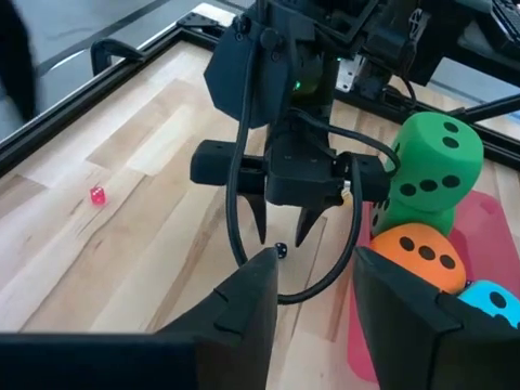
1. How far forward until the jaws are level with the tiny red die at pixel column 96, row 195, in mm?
274 millimeters
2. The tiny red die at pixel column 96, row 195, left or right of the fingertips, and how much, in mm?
224 millimeters to the left
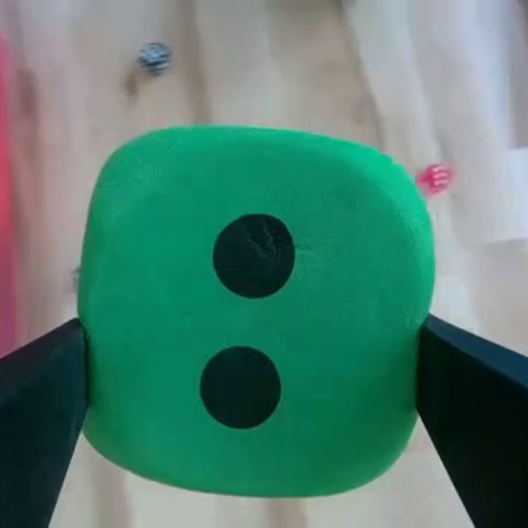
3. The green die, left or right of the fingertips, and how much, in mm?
2 millimeters to the left
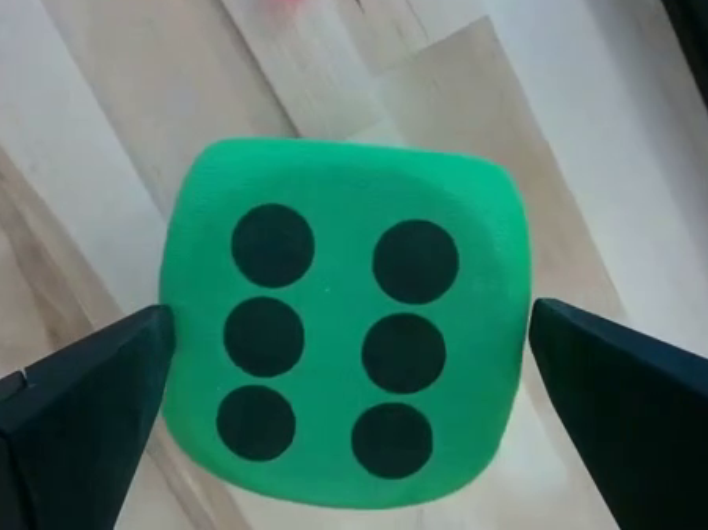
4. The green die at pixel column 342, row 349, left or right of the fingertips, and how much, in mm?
5 millimeters to the left
